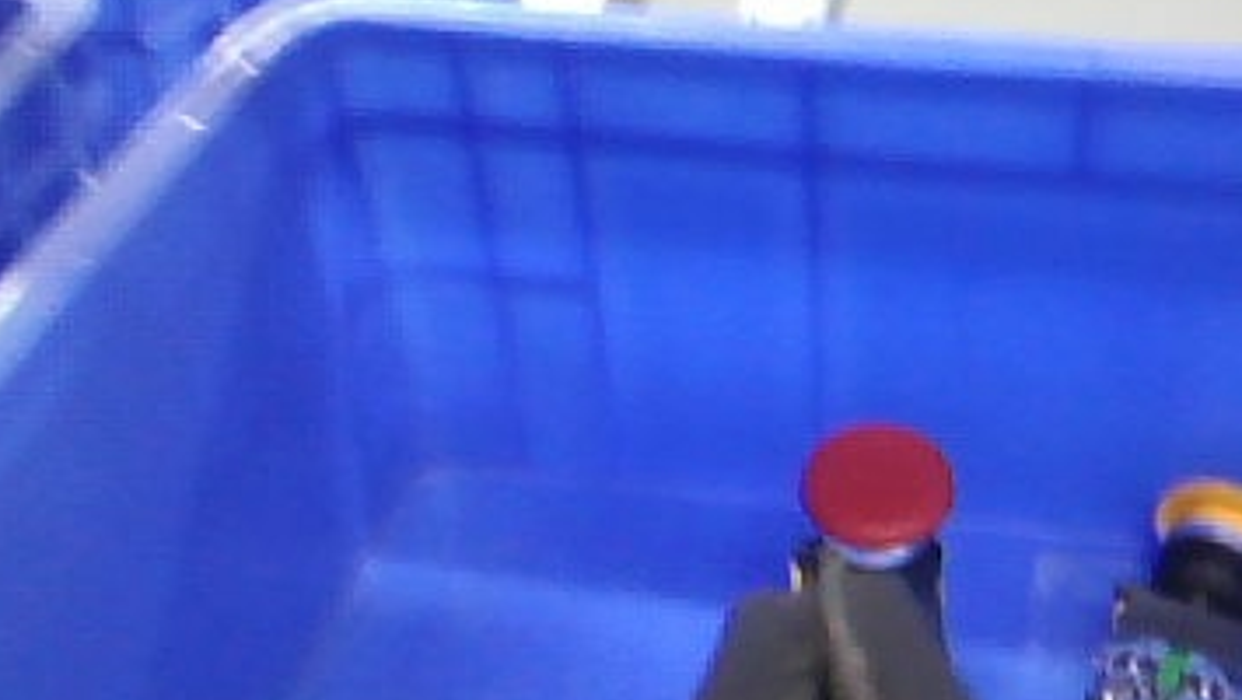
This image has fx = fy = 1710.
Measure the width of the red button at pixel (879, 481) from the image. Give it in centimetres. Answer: 4 centimetres
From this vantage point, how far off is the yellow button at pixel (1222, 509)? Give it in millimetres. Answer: Its depth is about 438 millimetres.
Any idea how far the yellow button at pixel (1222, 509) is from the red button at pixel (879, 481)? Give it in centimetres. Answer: About 10 centimetres apart.
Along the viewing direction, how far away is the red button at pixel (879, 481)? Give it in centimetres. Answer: It's 40 centimetres away.
